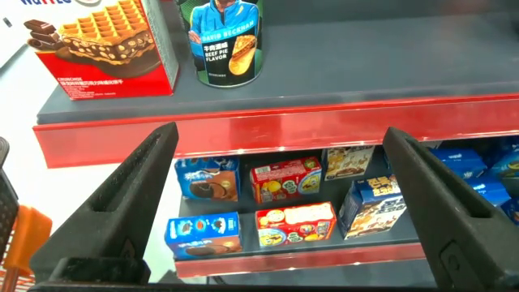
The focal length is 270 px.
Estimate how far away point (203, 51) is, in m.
0.225
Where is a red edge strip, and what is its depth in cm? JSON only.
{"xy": [359, 255], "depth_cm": 54.6}
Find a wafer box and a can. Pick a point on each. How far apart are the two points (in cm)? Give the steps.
Wafer box: pixel (100, 41), depth ≈ 20.3 cm
Can: pixel (222, 21), depth ≈ 20.6 cm
Gap across the image ≈ 9.6 cm
Depth gap = 20.6 − 20.3 = 0.3 cm
Straight-line distance = √(gap across the image² + depth gap²) = √(9.6² + 0.3²) = 9.6 cm
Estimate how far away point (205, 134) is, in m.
0.238
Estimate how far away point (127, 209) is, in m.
0.080
